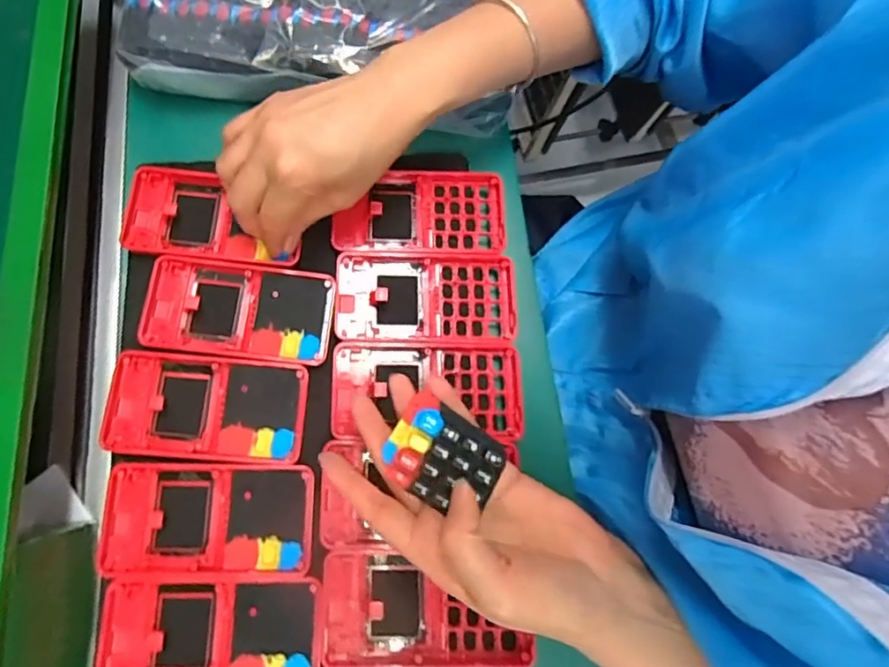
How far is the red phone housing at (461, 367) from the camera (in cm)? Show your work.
Edges: (330, 390), (522, 394)
Actual size: about 12.4 cm
Size in pixels = sqrt((522 - 330)^2 + (394 - 390)^2) = 192 px
Focal length: about 560 px
Depth = focal length * actual size / size in pixels = 560 * 12.4 / 192 = 36.2 cm
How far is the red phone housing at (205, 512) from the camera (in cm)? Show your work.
Edges: (101, 519), (313, 524)
Actual size: about 12.8 cm
Size in pixels = sqrt((313 - 101)^2 + (524 - 519)^2) = 212 px
Depth = focal length * actual size / size in pixels = 560 * 12.8 / 212 = 33.8 cm
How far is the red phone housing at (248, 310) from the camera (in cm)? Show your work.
Edges: (144, 300), (332, 320)
Actual size: about 12.7 cm
Size in pixels = sqrt((332 - 144)^2 + (320 - 300)^2) = 189 px
Depth = focal length * actual size / size in pixels = 560 * 12.7 / 189 = 37.6 cm
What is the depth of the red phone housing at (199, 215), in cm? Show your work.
Edges: (120, 235), (300, 250)
Actual size: about 12.8 cm
Size in pixels = sqrt((300 - 120)^2 + (250 - 235)^2) = 181 px
Depth = focal length * actual size / size in pixels = 560 * 12.8 / 181 = 39.6 cm
